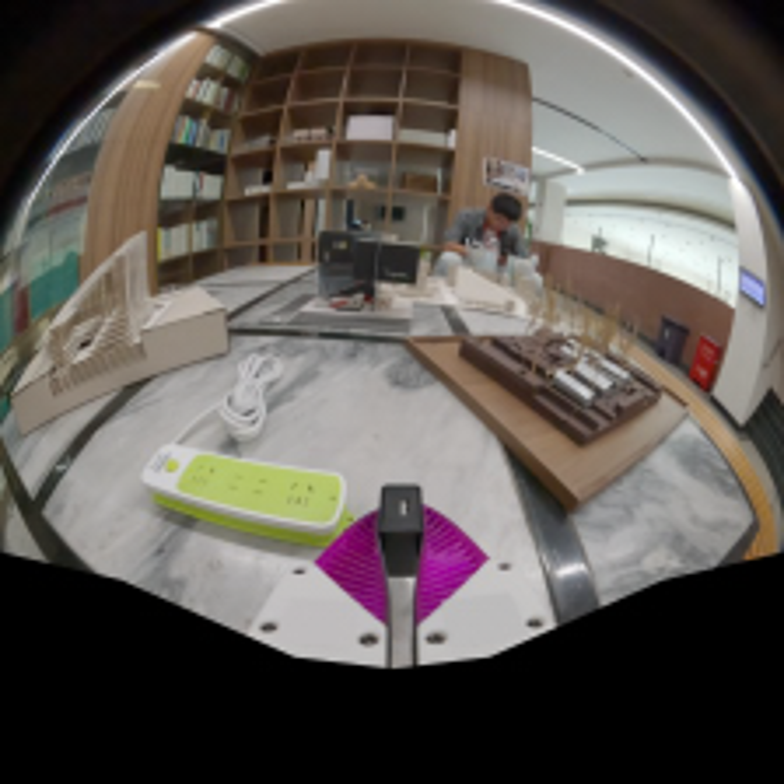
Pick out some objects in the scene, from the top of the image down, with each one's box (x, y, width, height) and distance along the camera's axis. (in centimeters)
- white architectural model: [455, 266, 63, 49]; 107.6 cm
- brown architectural model: [458, 329, 204, 115]; 39.2 cm
- wooden board: [406, 336, 280, 175]; 30.3 cm
- white coiled power cord: [175, 354, 109, 90]; 30.9 cm
- green power strip: [144, 444, 210, 102]; 21.6 cm

